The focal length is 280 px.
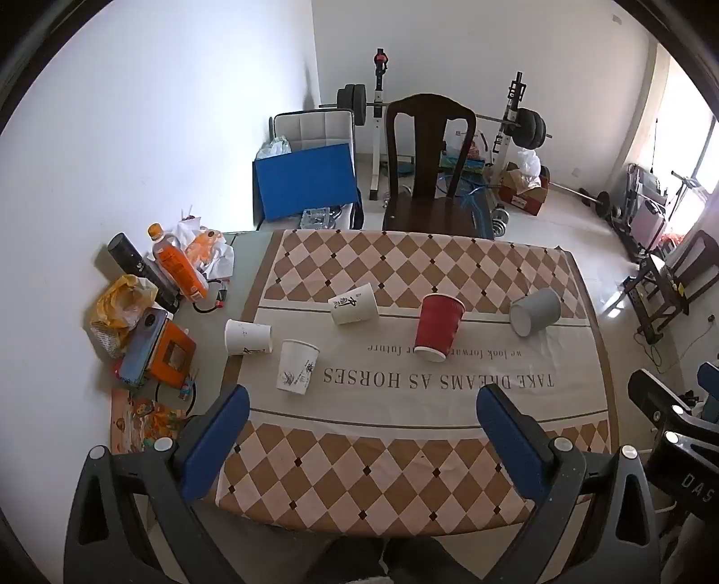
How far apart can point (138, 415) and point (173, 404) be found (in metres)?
0.09

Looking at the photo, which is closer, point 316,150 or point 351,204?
point 316,150

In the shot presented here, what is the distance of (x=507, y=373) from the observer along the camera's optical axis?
498mm

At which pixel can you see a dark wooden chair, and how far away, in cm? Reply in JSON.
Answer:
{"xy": [429, 170], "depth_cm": 120.1}

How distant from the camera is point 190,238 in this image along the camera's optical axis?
64.3cm

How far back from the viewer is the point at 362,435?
1.477ft

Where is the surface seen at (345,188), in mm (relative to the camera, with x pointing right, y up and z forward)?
(-72, 530, 1192)

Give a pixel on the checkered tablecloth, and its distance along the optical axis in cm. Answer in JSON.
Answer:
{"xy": [405, 449], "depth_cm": 43.2}

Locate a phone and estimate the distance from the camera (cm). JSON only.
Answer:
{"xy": [142, 344], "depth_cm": 40.6}

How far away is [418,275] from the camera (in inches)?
25.02

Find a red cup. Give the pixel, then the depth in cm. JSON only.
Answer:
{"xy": [438, 327], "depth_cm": 48.6}

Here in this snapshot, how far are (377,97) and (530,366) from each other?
189.9 cm

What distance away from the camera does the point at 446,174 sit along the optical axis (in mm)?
1809

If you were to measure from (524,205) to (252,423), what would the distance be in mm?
2332

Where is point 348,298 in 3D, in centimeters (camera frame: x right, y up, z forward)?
(-2.3, 1.2, 53.4)

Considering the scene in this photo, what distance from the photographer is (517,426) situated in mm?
79

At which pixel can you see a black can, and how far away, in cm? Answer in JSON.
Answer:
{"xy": [130, 255], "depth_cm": 42.7}

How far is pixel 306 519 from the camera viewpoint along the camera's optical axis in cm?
36.2

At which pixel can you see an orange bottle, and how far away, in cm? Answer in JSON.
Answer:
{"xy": [178, 262], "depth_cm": 49.8}

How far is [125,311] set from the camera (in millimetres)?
421

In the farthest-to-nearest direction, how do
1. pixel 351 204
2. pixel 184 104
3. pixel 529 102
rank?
pixel 529 102, pixel 351 204, pixel 184 104

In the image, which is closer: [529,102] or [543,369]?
[543,369]

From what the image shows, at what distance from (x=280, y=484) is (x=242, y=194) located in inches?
41.01
